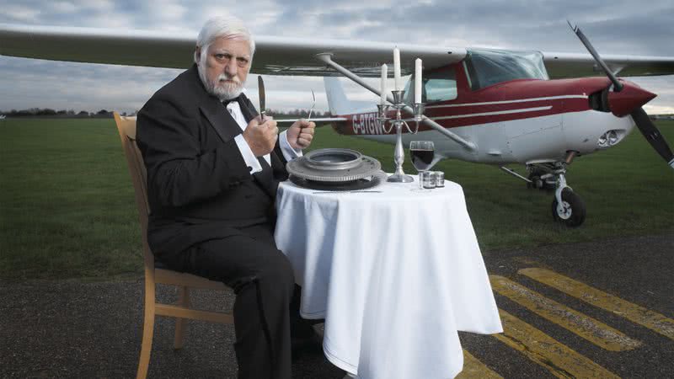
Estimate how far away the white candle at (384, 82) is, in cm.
249.8
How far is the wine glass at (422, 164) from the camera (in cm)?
239.0
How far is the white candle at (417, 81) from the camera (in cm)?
234.6
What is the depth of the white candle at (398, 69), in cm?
240.0
